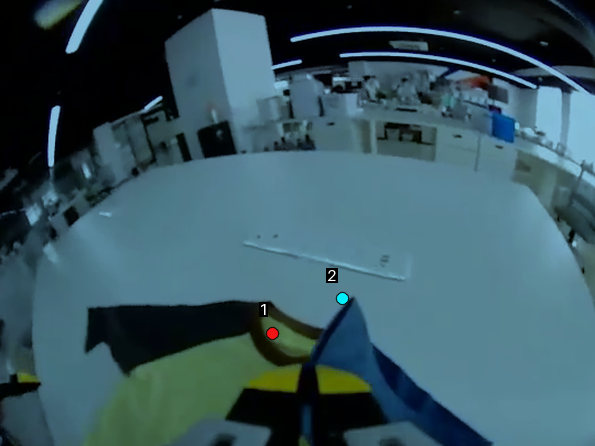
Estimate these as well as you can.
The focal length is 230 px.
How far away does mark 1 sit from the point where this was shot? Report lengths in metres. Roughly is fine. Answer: It's roughly 0.25 m from the lens.
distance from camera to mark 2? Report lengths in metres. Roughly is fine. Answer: Around 0.29 m.
